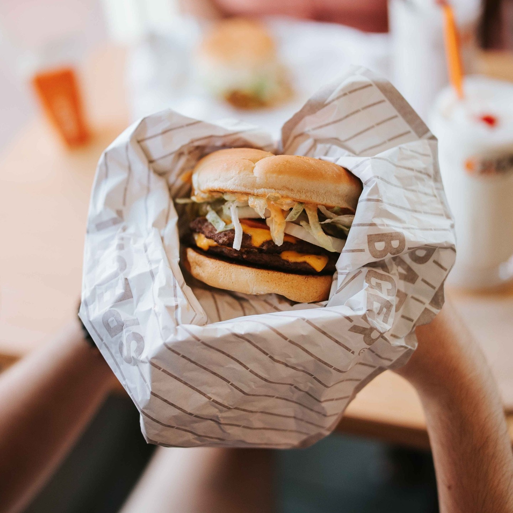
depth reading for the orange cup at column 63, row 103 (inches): 29
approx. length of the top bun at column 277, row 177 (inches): 4
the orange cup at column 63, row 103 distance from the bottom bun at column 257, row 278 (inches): 17
